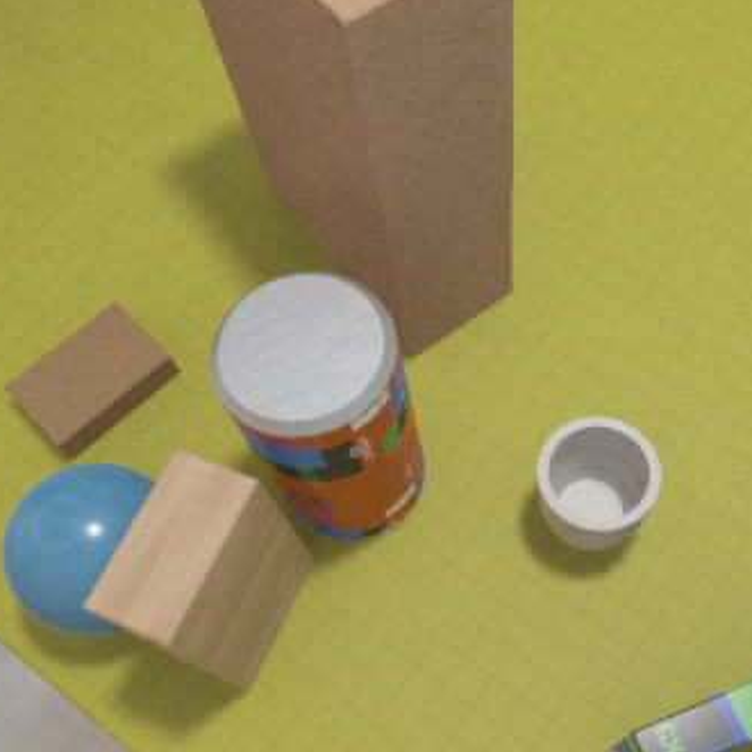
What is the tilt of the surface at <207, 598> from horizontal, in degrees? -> 89 deg
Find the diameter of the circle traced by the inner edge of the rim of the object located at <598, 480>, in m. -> 0.04 metres
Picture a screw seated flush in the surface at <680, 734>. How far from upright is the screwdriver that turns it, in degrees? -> 0 deg
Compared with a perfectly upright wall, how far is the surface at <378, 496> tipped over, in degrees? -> 0 deg
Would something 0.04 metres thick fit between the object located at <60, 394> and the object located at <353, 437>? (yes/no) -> yes
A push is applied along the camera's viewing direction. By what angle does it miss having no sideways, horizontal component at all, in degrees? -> 29 deg
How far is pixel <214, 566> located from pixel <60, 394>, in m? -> 0.18 metres
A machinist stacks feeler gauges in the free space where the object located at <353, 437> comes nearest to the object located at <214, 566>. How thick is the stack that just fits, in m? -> 0.01 metres
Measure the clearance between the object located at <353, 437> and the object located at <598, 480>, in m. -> 0.05 metres
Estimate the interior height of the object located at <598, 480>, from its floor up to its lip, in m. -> 0.05 metres
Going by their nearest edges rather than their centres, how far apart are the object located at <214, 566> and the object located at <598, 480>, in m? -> 0.10 metres
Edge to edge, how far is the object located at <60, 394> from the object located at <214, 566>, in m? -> 0.09 metres
